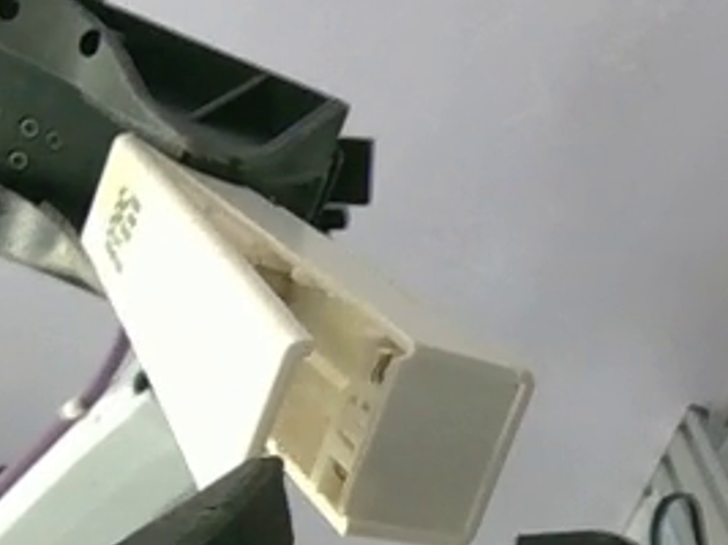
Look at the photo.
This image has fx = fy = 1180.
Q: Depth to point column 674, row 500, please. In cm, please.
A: 81.4 cm.
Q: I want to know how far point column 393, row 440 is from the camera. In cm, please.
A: 16.1 cm.
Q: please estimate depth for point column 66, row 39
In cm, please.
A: 32.9 cm.
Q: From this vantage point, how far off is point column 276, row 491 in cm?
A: 14.1 cm.
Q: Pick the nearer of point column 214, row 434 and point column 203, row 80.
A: Point column 214, row 434.
